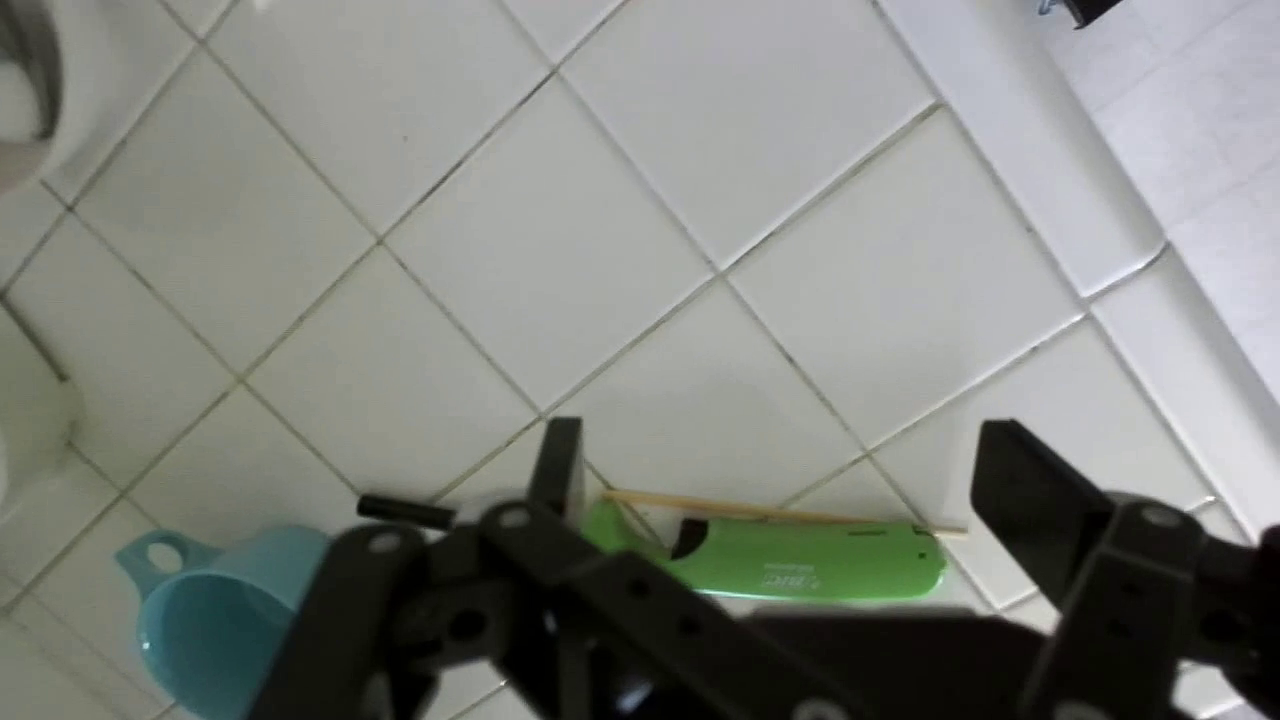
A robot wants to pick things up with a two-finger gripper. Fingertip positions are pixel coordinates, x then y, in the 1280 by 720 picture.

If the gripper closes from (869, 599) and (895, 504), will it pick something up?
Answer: Yes

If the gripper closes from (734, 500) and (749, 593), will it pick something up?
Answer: Yes

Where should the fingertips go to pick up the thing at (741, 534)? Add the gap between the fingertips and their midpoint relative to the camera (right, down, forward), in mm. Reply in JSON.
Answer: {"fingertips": [[819, 488], [821, 613]], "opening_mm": 72, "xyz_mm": [87, 94, 359]}

